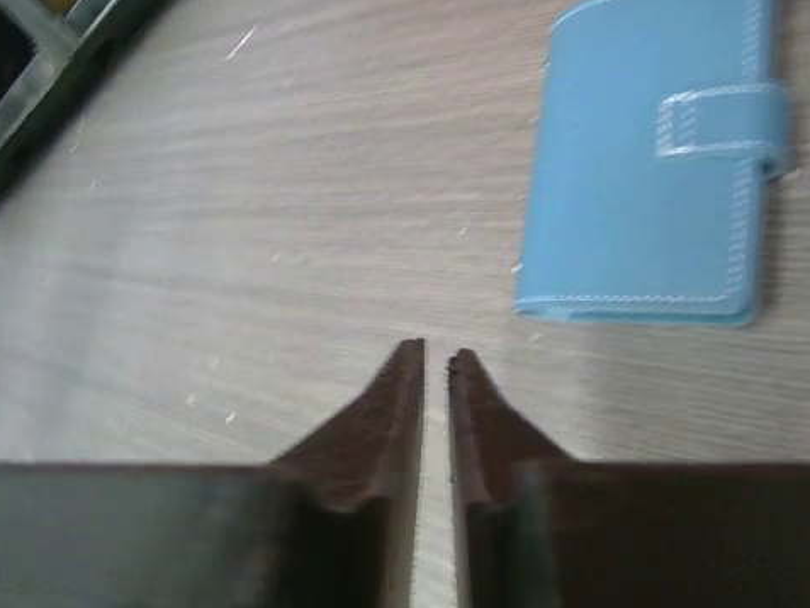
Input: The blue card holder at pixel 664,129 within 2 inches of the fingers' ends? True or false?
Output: False
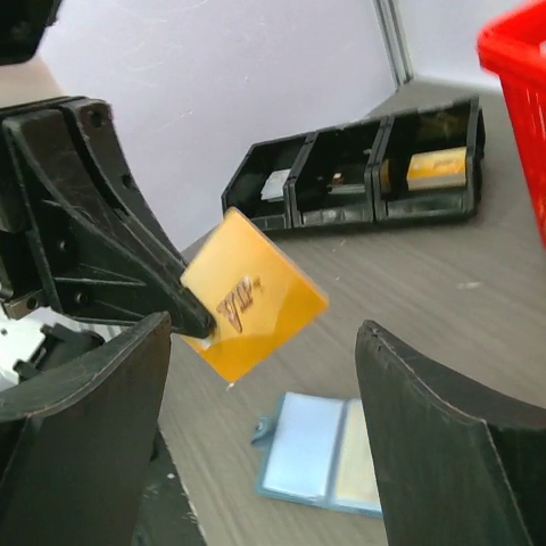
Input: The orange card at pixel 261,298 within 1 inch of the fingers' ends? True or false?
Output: False
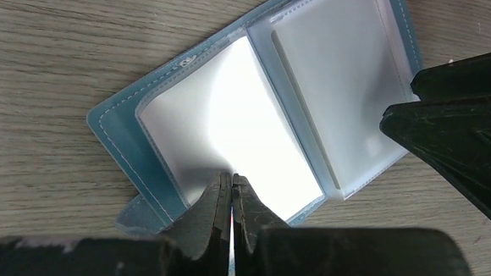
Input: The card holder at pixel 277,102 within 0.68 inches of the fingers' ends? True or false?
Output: False
